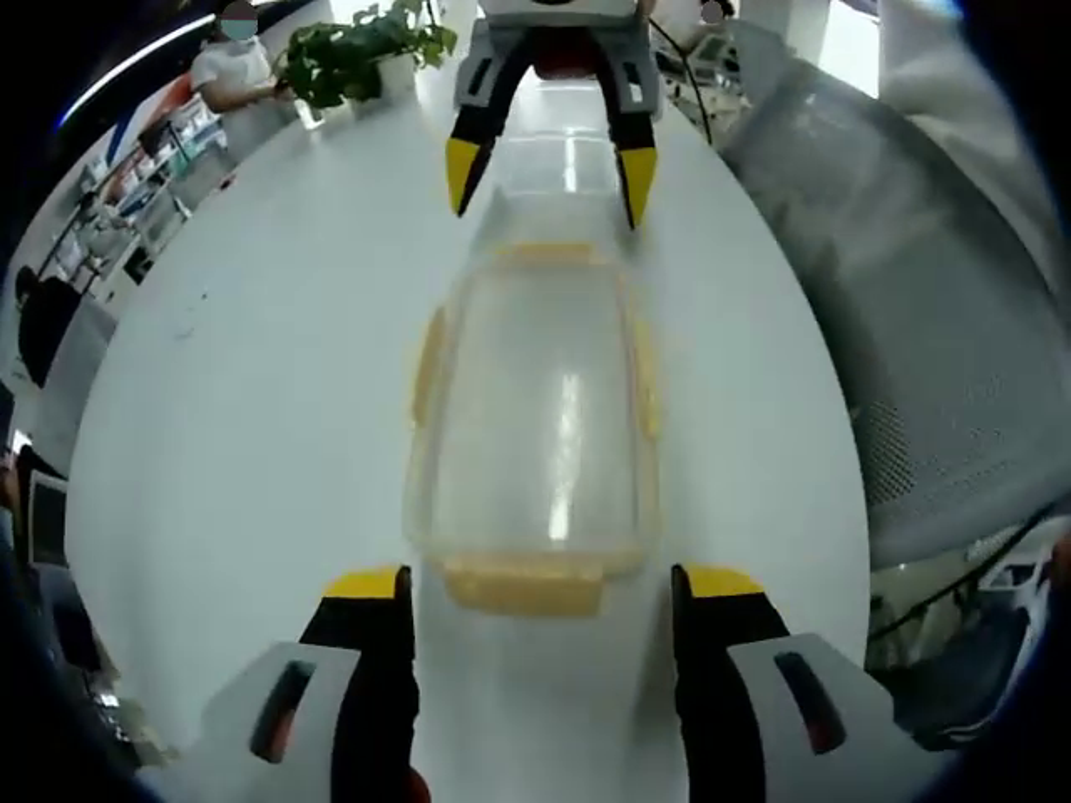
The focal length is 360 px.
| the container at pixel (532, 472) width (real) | 117 mm |
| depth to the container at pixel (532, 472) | 156 mm |
